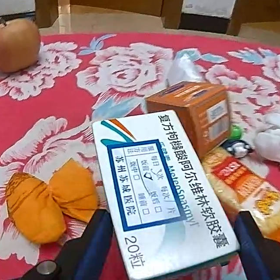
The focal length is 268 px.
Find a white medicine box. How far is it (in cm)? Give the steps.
Location: (160, 194)
Opposite edges: (108, 207), (208, 179)
Size in the image = sqrt((208 - 108)^2 + (207 - 179)^2) = 104 px
True size ≈ 4.9 cm
Distance from the camera = focal length * true size / size in the image = 268 * 4.9 / 104 = 12.6 cm
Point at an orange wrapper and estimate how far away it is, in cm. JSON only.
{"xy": [49, 203], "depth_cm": 15.2}
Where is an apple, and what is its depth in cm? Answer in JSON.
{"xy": [13, 45], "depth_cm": 24.5}
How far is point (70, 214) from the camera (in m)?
0.164
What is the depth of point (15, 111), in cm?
23.3
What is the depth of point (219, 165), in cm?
19.6
